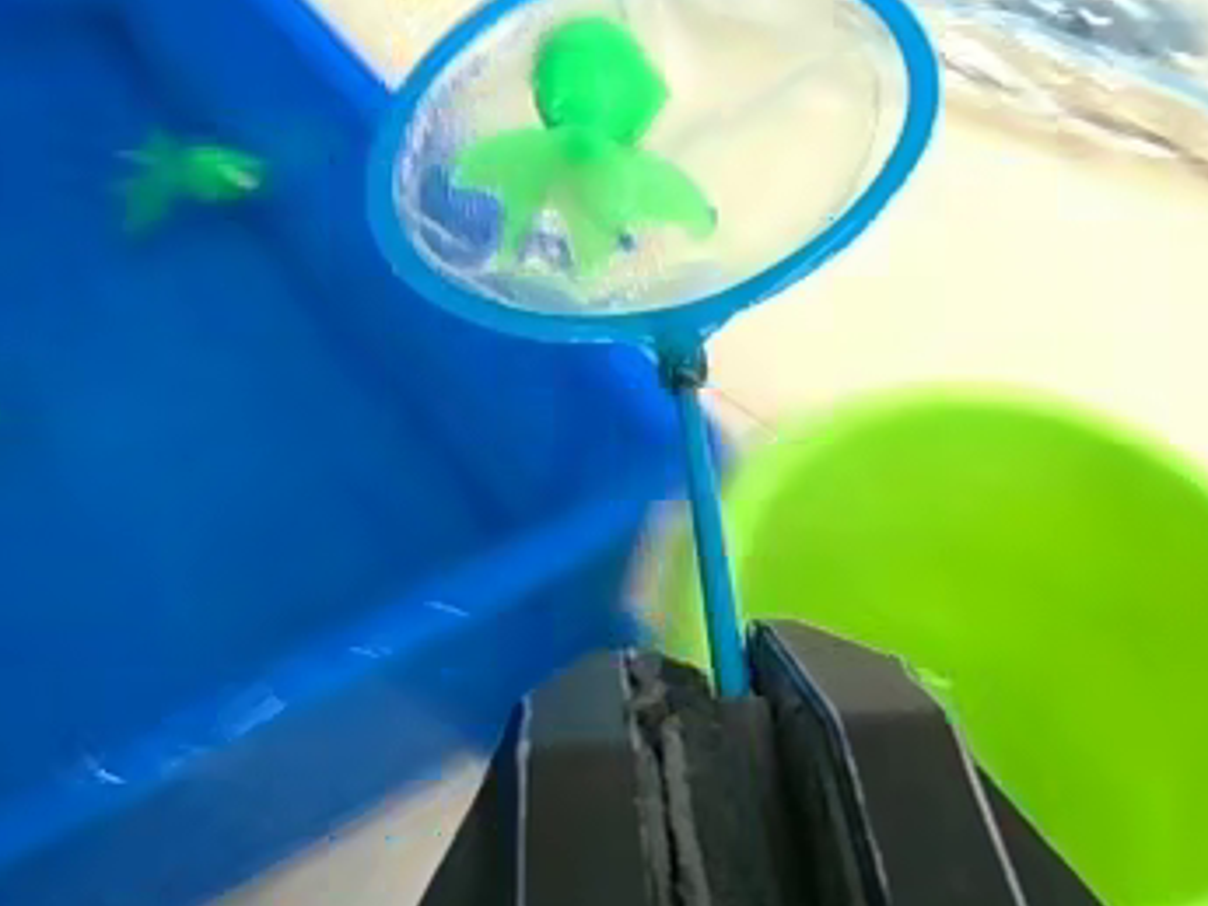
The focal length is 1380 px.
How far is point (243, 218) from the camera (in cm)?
37.3
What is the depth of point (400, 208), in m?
0.181
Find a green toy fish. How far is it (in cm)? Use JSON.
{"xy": [582, 166], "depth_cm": 17.7}
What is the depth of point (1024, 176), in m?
0.460
